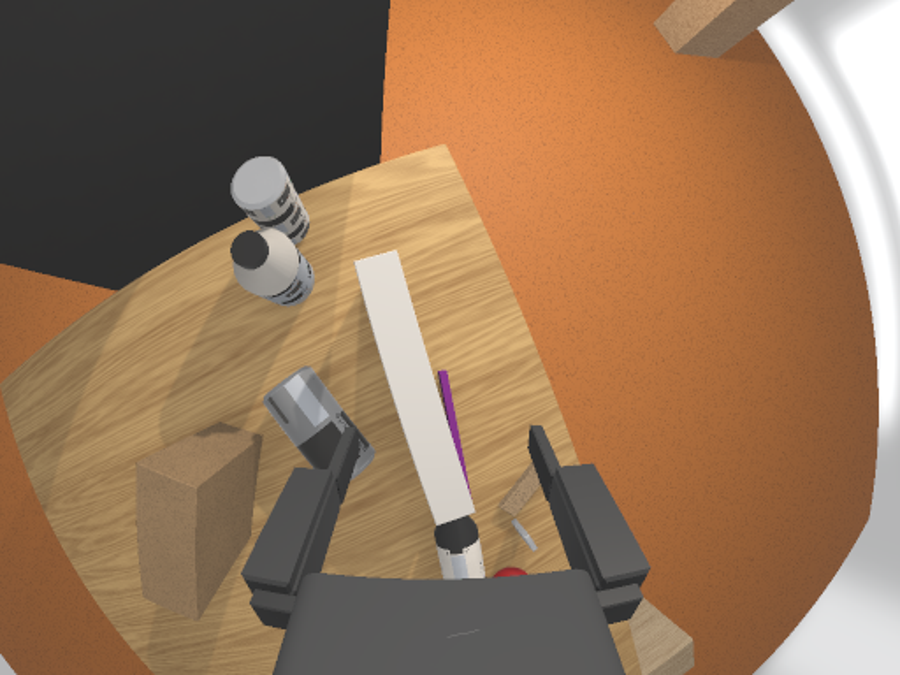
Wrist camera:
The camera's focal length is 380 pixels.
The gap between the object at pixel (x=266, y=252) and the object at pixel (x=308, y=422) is 2.8 in.
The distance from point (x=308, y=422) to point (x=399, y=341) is 5.4 in.
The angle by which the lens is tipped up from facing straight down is 11°.
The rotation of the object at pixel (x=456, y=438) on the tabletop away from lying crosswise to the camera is 79°.
